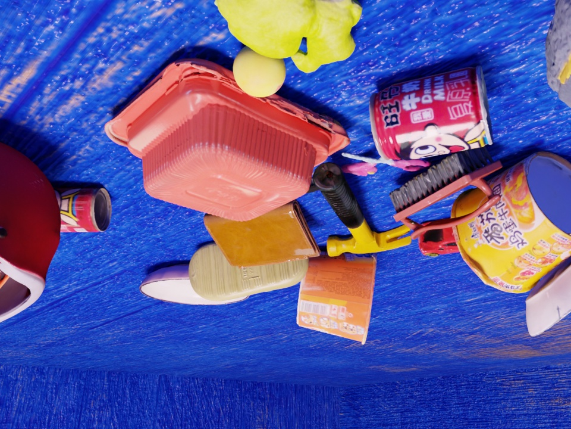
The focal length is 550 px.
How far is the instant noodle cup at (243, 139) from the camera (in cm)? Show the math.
Edge pixels: (128, 104), (308, 189)
True size ~ 18.5 cm
Apparent size = sqrt((308 - 128)**2 + (189 - 104)**2) = 199 px
Distance = focal length * true size / apparent size = 550 * 18.5 / 199 = 51.1 cm
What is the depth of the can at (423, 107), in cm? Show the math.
Edge pixels: (371, 129), (487, 104)
True size ~ 10.0 cm
Apparent size = sqrt((487 - 371)**2 + (129 - 104)**2) = 119 px
Distance = focal length * true size / apparent size = 550 * 10.0 / 119 = 46.2 cm
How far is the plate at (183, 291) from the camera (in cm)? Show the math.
Edge pixels: (143, 281), (247, 297)
True size ~ 19.1 cm
Apparent size = sqrt((247 - 143)**2 + (297 - 281)**2) = 105 px
Distance = focal length * true size / apparent size = 550 * 19.1 / 105 = 100.0 cm
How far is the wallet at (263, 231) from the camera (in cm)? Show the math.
Edge pixels: (215, 243), (309, 229)
True size ~ 12.9 cm
Apparent size = sqrt((309 - 215)**2 + (243 - 229)**2) = 95 px
Distance = focal length * true size / apparent size = 550 * 12.9 / 95 = 74.7 cm
